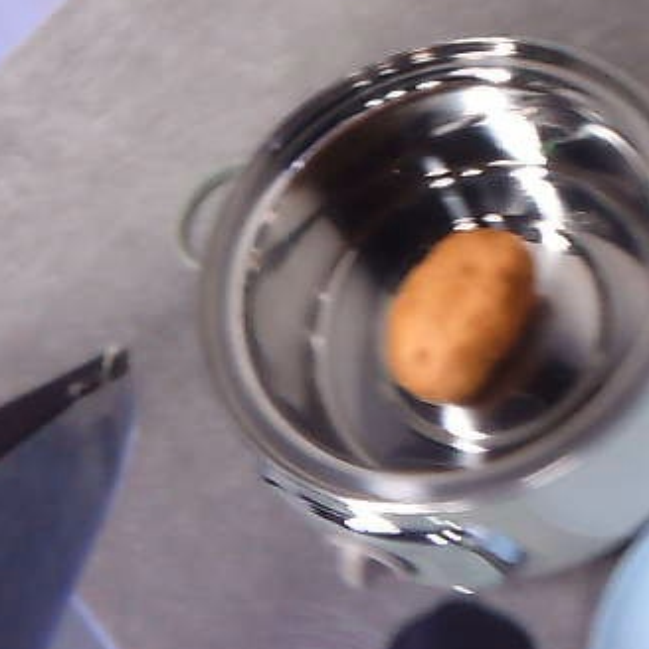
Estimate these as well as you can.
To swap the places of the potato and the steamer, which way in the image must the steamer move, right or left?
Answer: Right
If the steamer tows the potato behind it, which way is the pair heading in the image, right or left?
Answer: Left
